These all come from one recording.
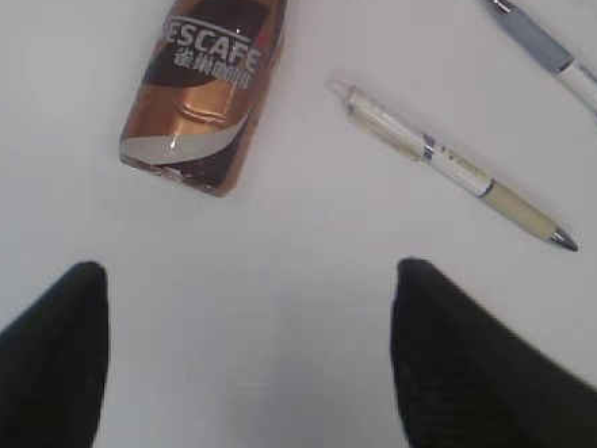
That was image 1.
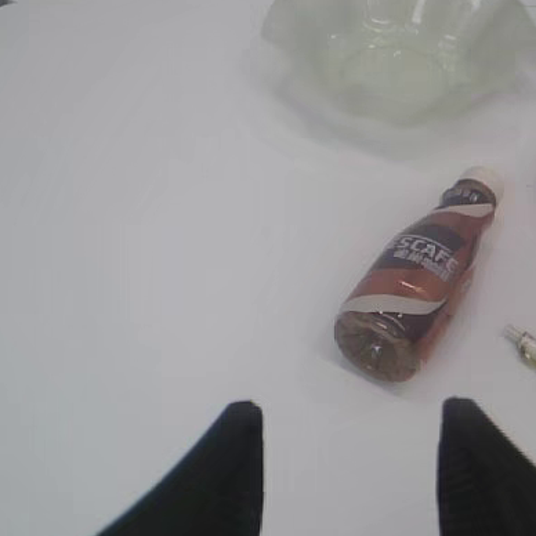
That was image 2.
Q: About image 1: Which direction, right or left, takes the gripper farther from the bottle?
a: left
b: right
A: b
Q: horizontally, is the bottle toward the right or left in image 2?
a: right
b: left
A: a
